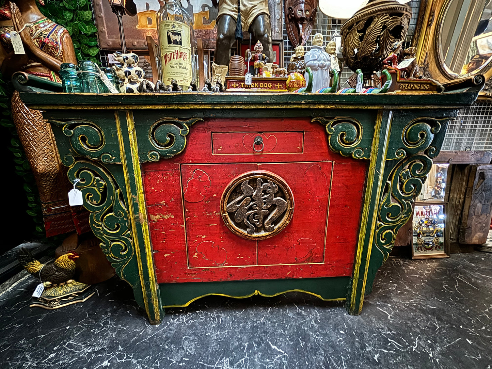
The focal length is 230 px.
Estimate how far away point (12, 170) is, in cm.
101.1
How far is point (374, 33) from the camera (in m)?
0.69
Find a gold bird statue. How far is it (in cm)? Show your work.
Position in the image: (50, 268)
Endpoints: (19, 261), (75, 271)
Span in pixels = sqrt((75 - 19)^2 + (271 - 261)^2) = 57 px
Real span ≈ 19.5 cm
Depth = focal length * real span / span in pixels = 230 * 19.5 / 57 = 78.7 cm
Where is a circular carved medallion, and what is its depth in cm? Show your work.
Position in the image: (257, 204)
Endpoints: (220, 213), (293, 196)
Span in pixels = sqrt((293 - 220)^2 + (213 - 196)^2) = 75 px
Real span ≈ 21.6 cm
Depth = focal length * real span / span in pixels = 230 * 21.6 / 75 = 66.2 cm
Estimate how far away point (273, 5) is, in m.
0.96
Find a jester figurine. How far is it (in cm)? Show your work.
Position in the image: (259, 59)
Endpoints: (259, 41), (259, 76)
Span in pixels = 76 - 41 = 35 px
Real span ≈ 11.7 cm
Depth = focal length * real span / span in pixels = 230 * 11.7 / 35 = 76.9 cm
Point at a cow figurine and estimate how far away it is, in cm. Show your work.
Position in the image: (129, 69)
Endpoints: (120, 52), (137, 91)
Span in pixels = sqrt((137 - 120)^2 + (91 - 52)^2) = 43 px
Real span ≈ 12.8 cm
Depth = focal length * real span / span in pixels = 230 * 12.8 / 43 = 68.5 cm
